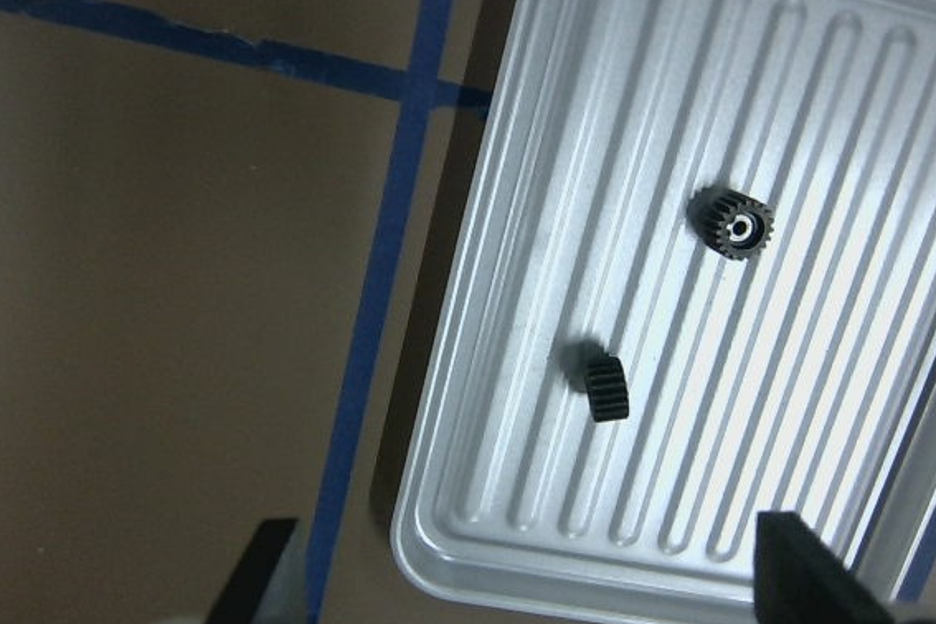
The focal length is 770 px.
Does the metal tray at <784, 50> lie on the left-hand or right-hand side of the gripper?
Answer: From what I can see, right.
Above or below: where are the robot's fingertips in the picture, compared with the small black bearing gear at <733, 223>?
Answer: In the picture, the robot's fingertips are below the small black bearing gear at <733, 223>.
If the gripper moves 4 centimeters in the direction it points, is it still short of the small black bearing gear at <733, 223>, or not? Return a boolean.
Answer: true
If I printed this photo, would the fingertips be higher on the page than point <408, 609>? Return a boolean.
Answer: True.
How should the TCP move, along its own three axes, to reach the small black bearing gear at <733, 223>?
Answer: The gripper should go 7.7 centimeters to the right, 5.8 centimeters up and 10.3 centimeters forward.
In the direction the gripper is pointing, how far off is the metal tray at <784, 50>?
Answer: That'd be 10.6 centimeters.
